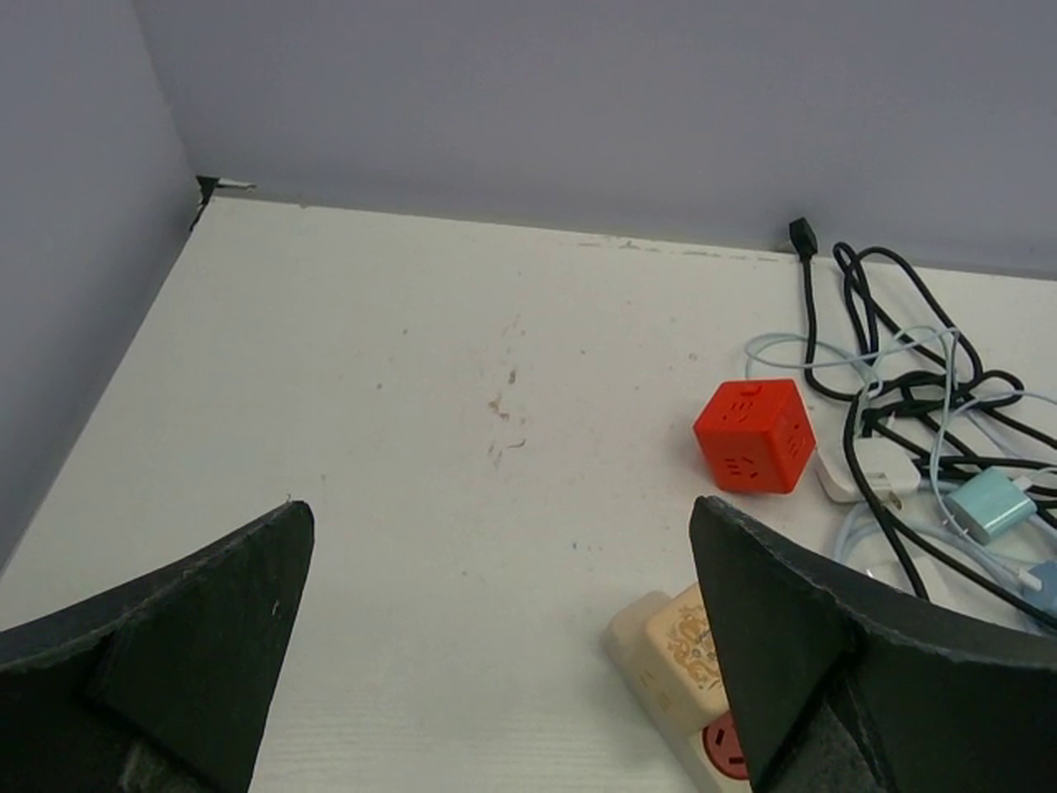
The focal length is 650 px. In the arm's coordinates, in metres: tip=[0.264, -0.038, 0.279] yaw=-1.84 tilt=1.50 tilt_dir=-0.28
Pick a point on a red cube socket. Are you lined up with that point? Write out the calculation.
Red cube socket: pixel (753, 433)
Going straight down, the gripper lands at: (479, 739)
Offset right in the image ≈ 0.171 m
Offset up in the image ≈ 0.172 m
Image right, in the arm's axes = (cos(yaw), sin(yaw)) = (cos(-1.84), sin(-1.84)) = (-0.266, -0.964)
Image up, in the arm's axes = (-sin(yaw), cos(yaw)) = (0.964, -0.266)
Move = offset right × image right + offset up × image up = 0.171 × (-0.266, -0.964) + 0.172 × (0.964, -0.266) = (0.120, -0.211) m
Target = tip + move = (0.264, -0.038) + (0.120, -0.211) = (0.384, -0.249) m
Length of the move = √(0.120² + (-0.211)²) = 0.243 m
Lined up (within 0.02 m)? 0.243 ≥ 0.02, so no
